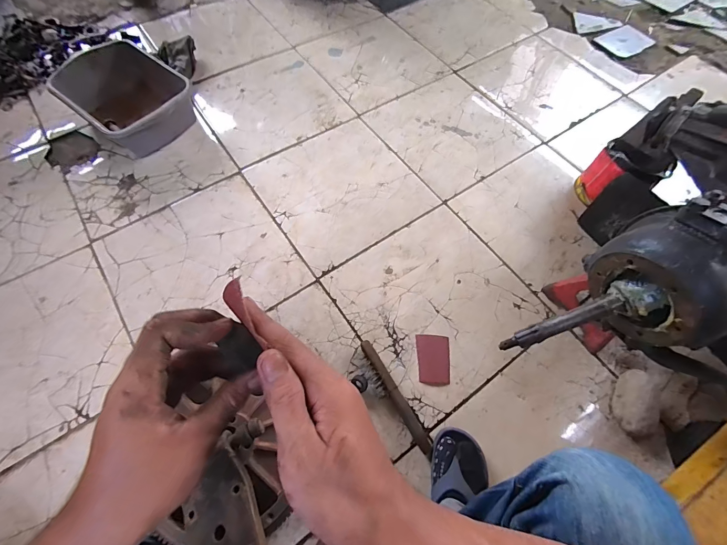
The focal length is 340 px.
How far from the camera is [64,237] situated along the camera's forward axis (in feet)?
2.74

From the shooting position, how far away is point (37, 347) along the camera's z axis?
0.69 metres

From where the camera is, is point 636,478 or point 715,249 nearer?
point 636,478

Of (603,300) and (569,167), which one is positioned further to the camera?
(569,167)

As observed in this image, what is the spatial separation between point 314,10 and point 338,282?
1122 mm

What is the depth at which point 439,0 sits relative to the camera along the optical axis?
1306 millimetres

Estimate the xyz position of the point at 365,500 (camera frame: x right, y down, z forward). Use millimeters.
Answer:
(1, 117, 173)

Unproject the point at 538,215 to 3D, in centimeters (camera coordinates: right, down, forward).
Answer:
(47.0, -15.3, 90.7)

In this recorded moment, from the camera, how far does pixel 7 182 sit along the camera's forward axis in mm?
892

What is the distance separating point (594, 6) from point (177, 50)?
5.123 feet

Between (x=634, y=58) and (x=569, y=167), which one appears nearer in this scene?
(x=569, y=167)

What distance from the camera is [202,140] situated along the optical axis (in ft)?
3.21

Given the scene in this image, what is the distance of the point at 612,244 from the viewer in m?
0.49

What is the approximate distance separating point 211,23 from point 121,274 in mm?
998

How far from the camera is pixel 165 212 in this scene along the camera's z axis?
2.902ft

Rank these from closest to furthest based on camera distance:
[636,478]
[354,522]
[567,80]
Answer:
1. [354,522]
2. [636,478]
3. [567,80]

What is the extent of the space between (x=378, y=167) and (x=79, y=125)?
0.92m

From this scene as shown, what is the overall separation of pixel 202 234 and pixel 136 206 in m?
0.21

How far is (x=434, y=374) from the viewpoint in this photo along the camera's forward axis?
714 millimetres

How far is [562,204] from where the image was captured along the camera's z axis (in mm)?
929

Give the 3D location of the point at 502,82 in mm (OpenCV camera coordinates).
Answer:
(466, -637, 1136)

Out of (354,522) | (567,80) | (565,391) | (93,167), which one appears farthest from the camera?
(567,80)

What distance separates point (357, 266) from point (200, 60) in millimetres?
921
